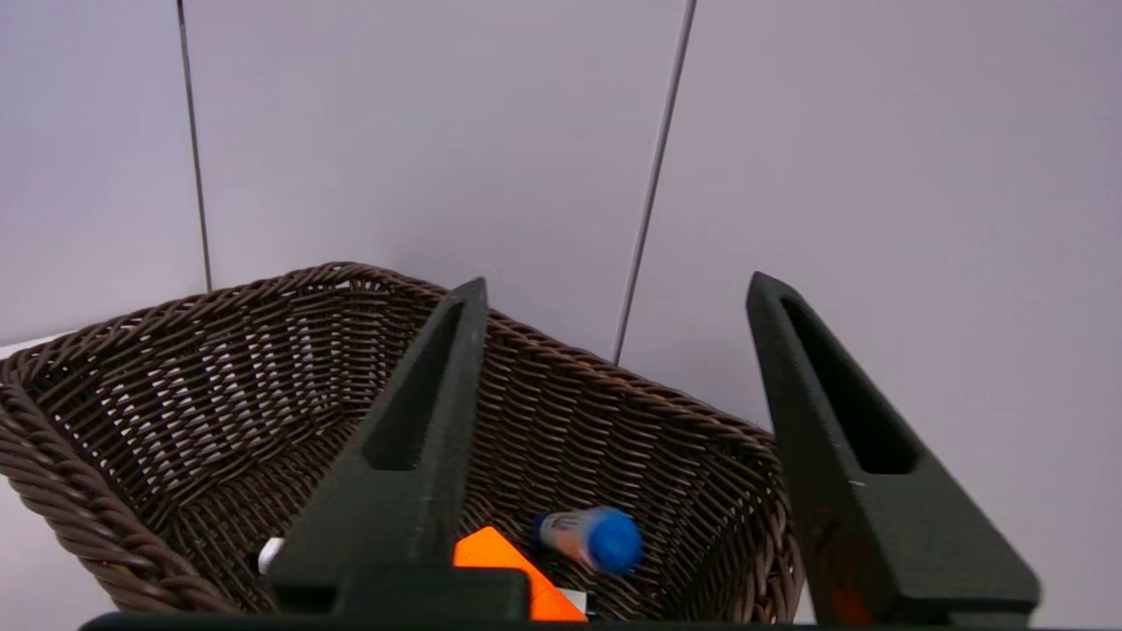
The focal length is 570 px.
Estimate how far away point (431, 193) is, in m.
0.339
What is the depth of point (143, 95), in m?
0.413
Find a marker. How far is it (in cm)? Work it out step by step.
Location: (591, 535)
Opposite edges: (578, 562), (606, 506)
Size in pixels = sqrt((606 - 578)**2 + (562 - 506)**2) = 63 px
Actual size ~ 2.9 cm
Distance from the camera = focal length * actual size / size in pixels = 570 * 2.9 / 63 = 26.2 cm
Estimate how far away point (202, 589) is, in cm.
15.8
